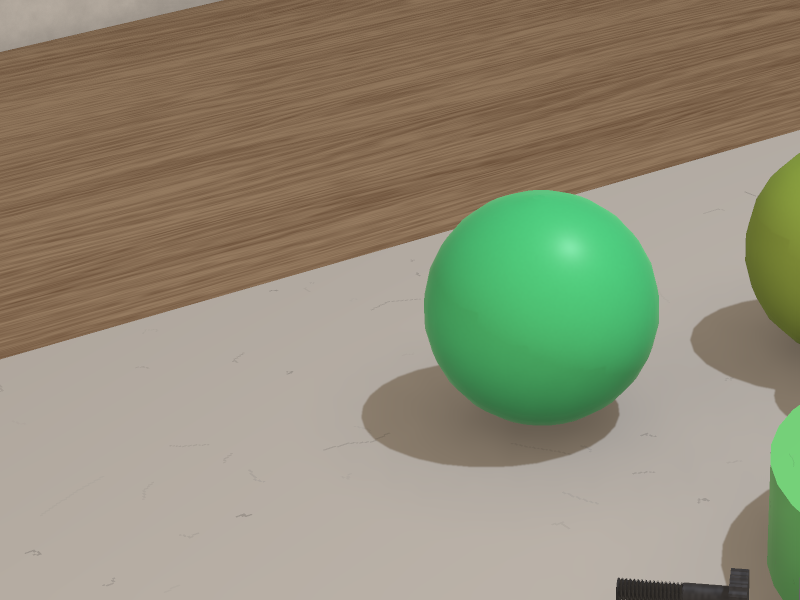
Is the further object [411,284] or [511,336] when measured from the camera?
[411,284]

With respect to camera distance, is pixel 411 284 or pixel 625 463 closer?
pixel 625 463

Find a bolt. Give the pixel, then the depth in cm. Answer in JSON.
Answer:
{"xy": [685, 589], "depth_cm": 38.6}

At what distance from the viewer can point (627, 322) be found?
0.444 meters

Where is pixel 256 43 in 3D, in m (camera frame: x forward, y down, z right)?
(3.531, -0.470, -0.263)

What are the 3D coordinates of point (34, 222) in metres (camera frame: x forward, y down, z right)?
(2.739, -0.110, -0.520)

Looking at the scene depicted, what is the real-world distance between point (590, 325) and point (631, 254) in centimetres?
2.2

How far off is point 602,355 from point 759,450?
0.150 ft

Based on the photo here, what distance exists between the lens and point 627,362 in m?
0.449

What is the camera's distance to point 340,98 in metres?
3.204

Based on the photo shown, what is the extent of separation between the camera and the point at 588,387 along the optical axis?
1.465ft

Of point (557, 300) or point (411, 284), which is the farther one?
point (411, 284)

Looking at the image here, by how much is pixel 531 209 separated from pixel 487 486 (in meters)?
0.065

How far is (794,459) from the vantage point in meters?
0.400

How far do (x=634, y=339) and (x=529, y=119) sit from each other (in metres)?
2.630

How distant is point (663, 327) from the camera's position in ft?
1.706

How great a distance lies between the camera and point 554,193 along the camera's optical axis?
45.8 cm

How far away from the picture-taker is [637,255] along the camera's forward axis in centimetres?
45.2
